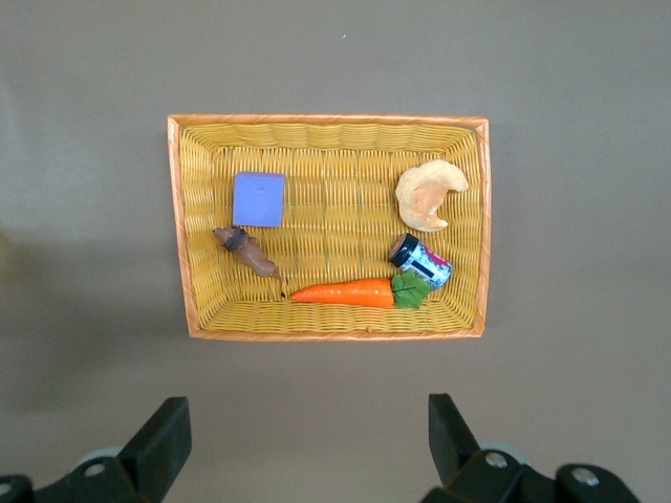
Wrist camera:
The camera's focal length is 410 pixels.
Can you estimate how far pixel 637,300 is from pixel 329,472? In metres, please. Tell me briefly. Around 0.531 meters.
What's the depth of pixel 295,101 in this frame? In metres, please. Tell me briefly. Roughly 0.540 meters.
the depth at pixel 136,204? In metres, please. Answer in a sentence. The camera is 0.559 meters from pixel 136,204.
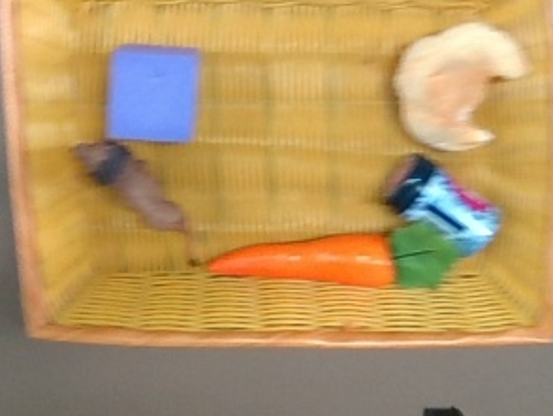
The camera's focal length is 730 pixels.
Can you estimate how far pixel 241,317 is from pixel 192,234? In metres, please. Tell me briefly. Around 0.078 meters.
What's the depth of pixel 497,49 in this frame? In metres, please. Tell me briefly. Roughly 0.502 meters.
the depth at pixel 476,386? In metres, please. Answer in a sentence. The camera is 0.610 meters from pixel 476,386.
